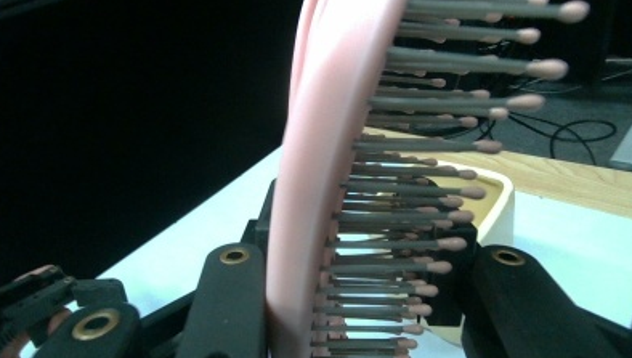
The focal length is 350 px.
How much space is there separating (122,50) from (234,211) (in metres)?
0.67

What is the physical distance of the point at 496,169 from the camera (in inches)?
16.61

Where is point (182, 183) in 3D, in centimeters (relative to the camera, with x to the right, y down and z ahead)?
(-42.7, 1.5, 110.9)

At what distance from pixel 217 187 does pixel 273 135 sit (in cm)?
31.1

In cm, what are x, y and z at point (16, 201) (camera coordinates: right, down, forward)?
(-67.3, 5.0, 77.6)

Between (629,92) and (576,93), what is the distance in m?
0.18

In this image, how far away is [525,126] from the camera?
149.5 cm

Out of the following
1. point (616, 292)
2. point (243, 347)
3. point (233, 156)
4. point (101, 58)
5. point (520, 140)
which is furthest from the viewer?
point (520, 140)

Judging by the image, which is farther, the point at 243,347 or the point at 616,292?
the point at 616,292

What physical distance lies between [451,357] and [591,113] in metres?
1.62

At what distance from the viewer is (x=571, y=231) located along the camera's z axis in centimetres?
31.2

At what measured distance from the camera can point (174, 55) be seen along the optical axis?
1001 mm

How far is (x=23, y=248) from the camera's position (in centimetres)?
80.4

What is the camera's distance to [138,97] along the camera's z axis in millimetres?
945

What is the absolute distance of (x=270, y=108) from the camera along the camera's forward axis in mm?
1337

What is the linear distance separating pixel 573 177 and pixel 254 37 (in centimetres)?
106.8

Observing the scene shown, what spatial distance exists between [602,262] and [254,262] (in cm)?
32.7

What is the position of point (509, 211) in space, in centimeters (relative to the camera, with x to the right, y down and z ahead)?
(12.5, 2.1, 22.5)

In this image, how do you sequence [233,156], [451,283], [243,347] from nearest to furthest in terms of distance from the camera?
[243,347] < [451,283] < [233,156]

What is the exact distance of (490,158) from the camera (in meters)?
0.45

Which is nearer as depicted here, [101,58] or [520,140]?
[101,58]

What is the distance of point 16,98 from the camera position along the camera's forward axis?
74.1 cm

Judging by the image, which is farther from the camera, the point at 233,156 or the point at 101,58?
the point at 233,156
